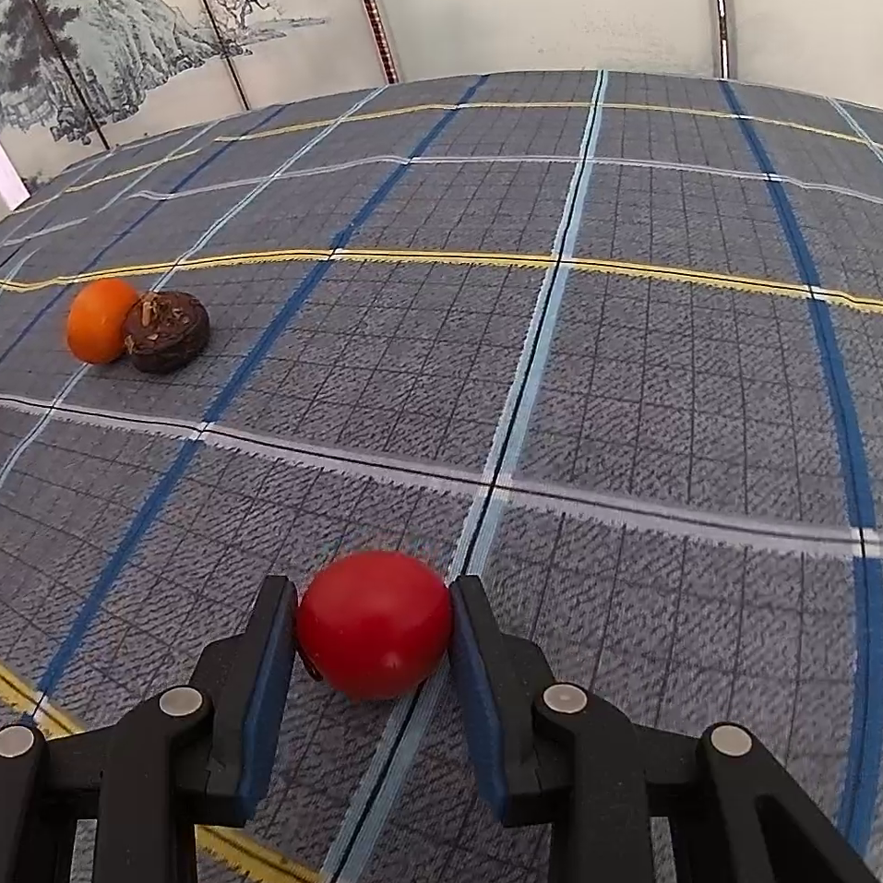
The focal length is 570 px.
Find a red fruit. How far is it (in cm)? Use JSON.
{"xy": [375, 613], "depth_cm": 10.3}
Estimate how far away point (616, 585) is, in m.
0.121
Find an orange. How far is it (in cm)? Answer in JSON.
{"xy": [99, 309], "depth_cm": 22.3}
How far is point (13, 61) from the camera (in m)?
1.061
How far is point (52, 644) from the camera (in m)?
0.150
